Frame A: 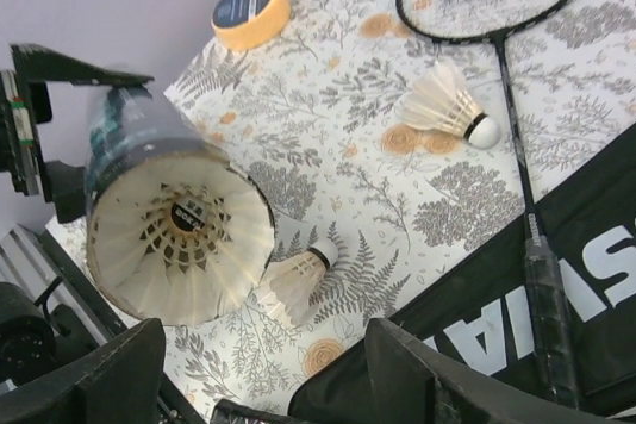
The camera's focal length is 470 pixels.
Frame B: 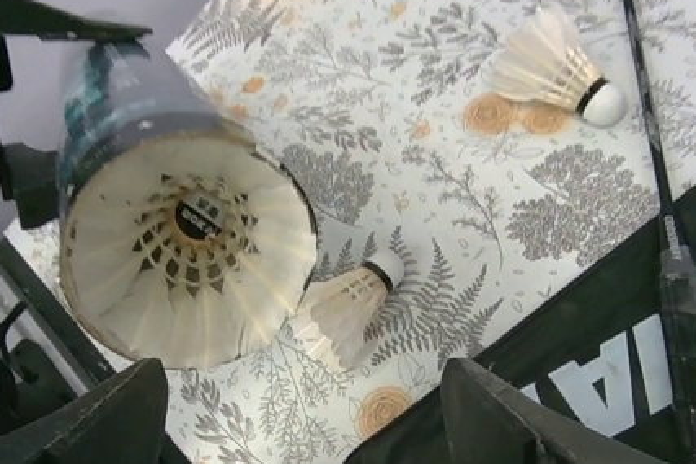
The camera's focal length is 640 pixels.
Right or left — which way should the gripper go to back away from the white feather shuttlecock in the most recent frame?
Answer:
right
